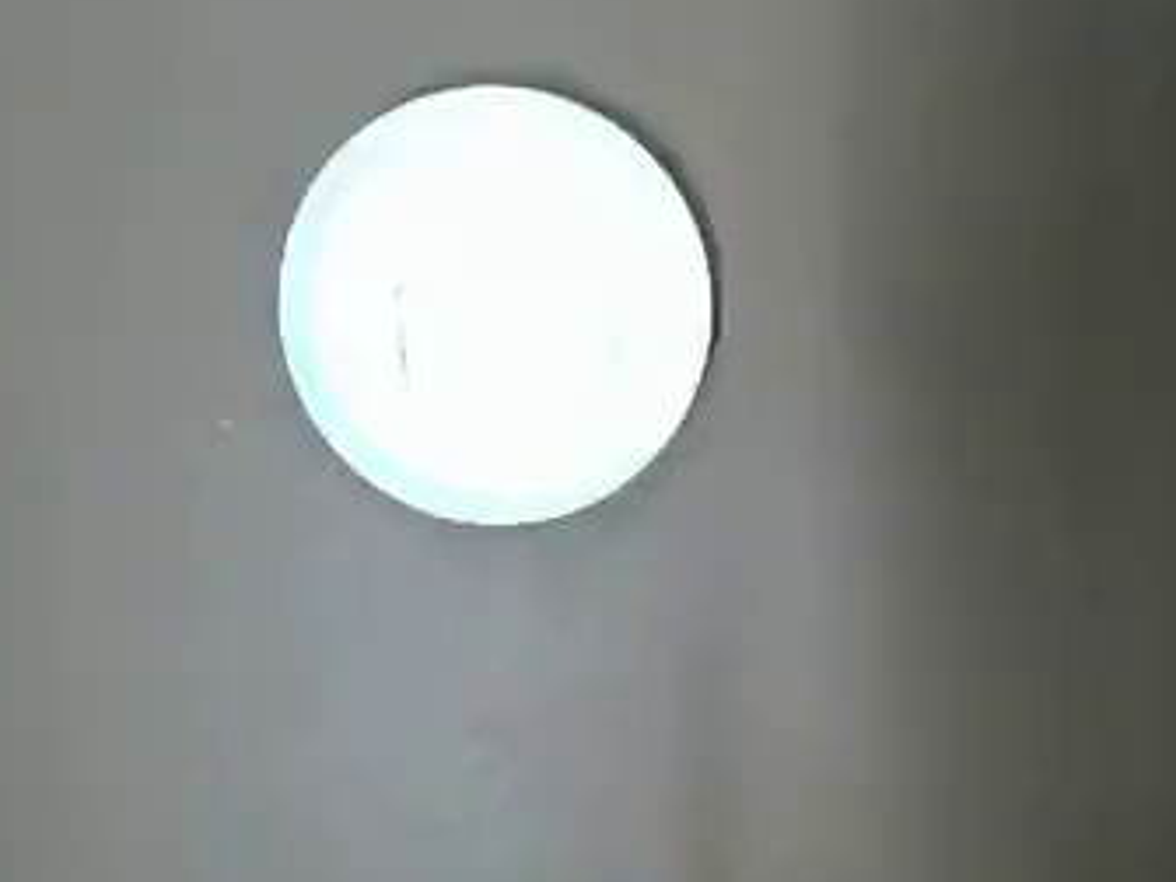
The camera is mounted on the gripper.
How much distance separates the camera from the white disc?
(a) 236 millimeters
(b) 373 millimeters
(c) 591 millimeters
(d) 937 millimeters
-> (c)
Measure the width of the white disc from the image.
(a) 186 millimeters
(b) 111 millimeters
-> (a)
